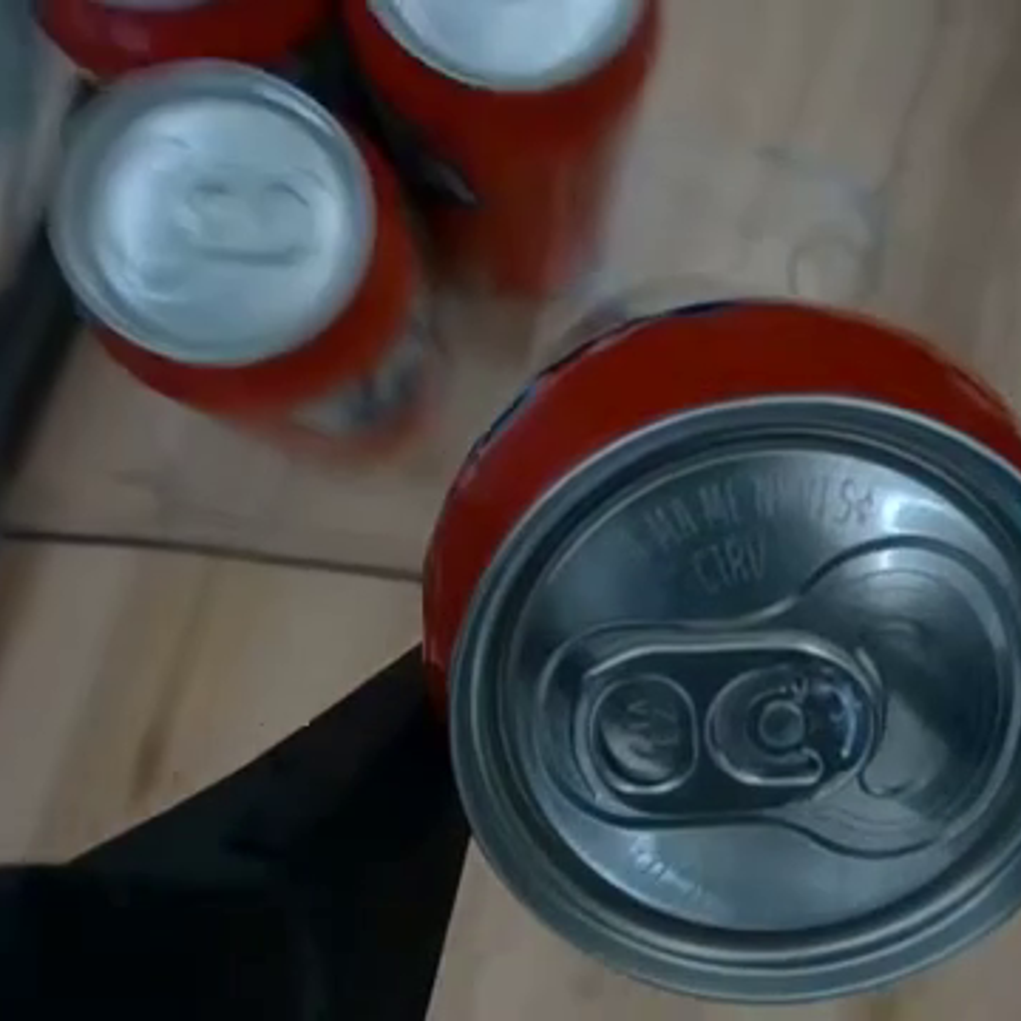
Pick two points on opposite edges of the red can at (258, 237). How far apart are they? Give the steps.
Physical span ≈ 5.7 cm
Opposite edges: (208, 408), (301, 93)
Span in pixels = √((301 - 208)² + (408 - 93)²) = 328 px
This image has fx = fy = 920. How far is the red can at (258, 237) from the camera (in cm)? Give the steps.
Depth = focal length × physical span / span in pixels = 920 × 5.7 / 328 = 16.0 cm
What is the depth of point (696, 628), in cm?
7.0
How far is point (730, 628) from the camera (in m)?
0.070
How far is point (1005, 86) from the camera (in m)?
0.314
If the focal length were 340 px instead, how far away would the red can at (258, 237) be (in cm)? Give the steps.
Depth = focal length × physical span / span in pixels = 340 × 5.7 / 328 = 5.9 cm
